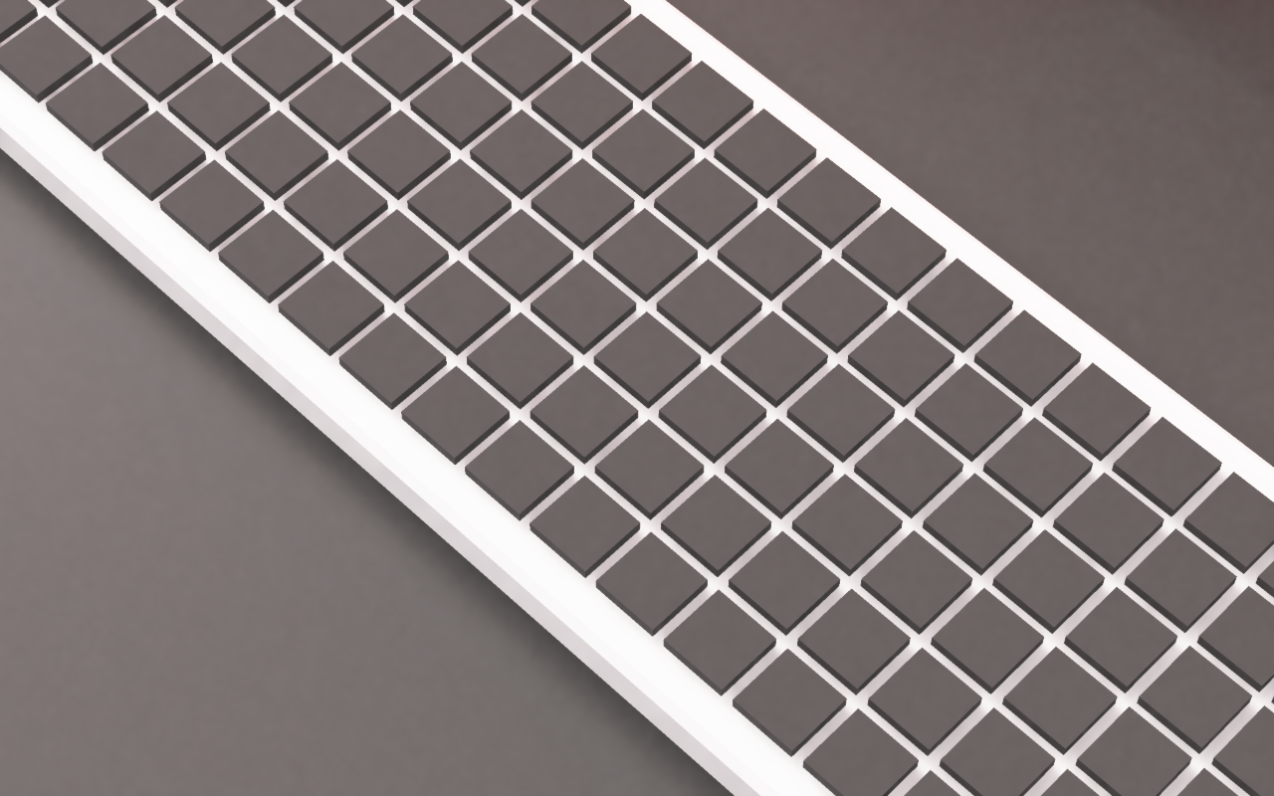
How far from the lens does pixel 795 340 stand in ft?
2.212

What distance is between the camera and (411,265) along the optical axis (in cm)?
68.3

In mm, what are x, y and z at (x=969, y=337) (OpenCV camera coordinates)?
(71, -13, 675)

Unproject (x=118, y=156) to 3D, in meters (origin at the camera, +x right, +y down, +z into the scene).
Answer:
(-0.113, -0.053, 0.697)

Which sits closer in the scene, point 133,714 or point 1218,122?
point 133,714

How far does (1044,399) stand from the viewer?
67.1 cm

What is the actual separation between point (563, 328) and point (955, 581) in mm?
100

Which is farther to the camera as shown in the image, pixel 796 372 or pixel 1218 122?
pixel 1218 122

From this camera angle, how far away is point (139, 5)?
2.359ft

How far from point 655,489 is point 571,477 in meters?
0.018

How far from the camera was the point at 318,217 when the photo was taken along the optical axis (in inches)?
27.13

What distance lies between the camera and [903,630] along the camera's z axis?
642mm

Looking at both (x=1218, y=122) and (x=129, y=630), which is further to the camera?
(x=1218, y=122)

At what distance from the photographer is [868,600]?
645mm

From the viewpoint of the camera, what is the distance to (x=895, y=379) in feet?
2.196

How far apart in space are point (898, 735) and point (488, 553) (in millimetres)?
92

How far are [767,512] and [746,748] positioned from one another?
0.054 m

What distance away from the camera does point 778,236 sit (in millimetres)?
688

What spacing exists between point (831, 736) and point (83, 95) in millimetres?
224

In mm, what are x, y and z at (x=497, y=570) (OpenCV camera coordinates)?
(-29, 35, 653)

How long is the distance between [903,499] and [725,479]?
0.037 meters
